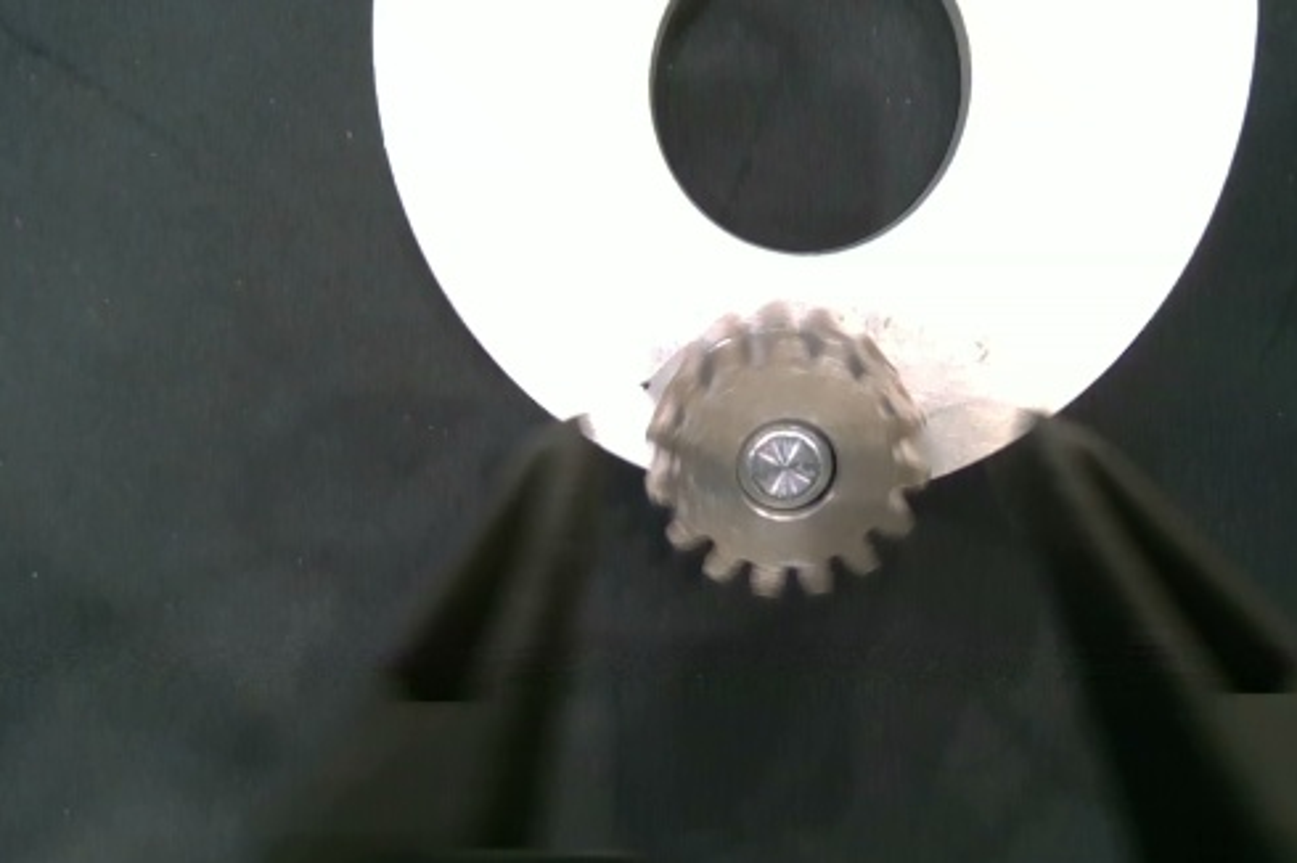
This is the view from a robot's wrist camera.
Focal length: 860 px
Prompt: Planning a pinch grasp on the gear: how wide is it?
Response: 37 mm.

Prompt: farther from camera: the white disc or the gear?
Response: The white disc.

